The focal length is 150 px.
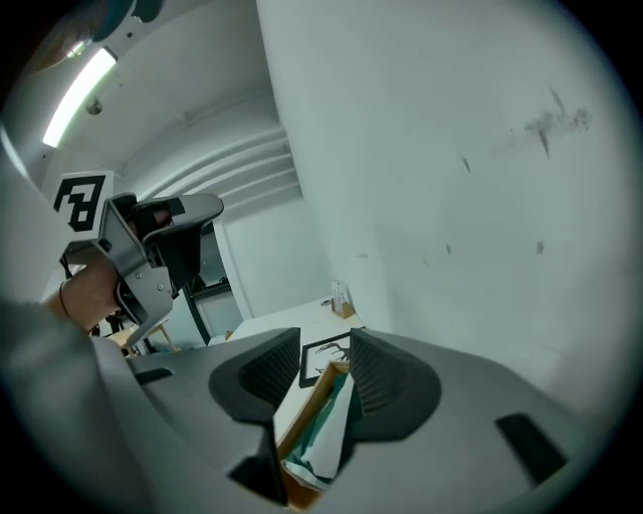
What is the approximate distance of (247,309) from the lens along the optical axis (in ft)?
4.01

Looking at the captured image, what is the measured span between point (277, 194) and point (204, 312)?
152.0 centimetres

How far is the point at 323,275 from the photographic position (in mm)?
1405

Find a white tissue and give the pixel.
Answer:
[340, 427]

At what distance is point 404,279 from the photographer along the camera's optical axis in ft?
0.57

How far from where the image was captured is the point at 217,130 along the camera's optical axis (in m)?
1.13

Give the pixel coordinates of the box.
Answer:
[304,421]

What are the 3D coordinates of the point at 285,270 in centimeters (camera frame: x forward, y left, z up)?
(134.0, 34.6, -15.5)

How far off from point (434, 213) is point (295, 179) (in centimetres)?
156.0

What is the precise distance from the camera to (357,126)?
0.16 metres

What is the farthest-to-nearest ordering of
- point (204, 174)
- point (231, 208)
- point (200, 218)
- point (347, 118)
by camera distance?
1. point (231, 208)
2. point (204, 174)
3. point (347, 118)
4. point (200, 218)

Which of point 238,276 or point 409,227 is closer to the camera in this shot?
point 409,227

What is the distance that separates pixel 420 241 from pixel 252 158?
55.61 inches

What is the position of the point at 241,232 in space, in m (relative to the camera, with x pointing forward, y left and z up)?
(1.287, 0.759, 0.193)

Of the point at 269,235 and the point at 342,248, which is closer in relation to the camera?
the point at 342,248

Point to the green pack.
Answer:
[313, 438]

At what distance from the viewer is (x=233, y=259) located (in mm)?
1248

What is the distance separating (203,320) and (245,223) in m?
1.21

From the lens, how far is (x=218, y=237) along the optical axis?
3.985ft

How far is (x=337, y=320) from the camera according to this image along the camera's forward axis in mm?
537
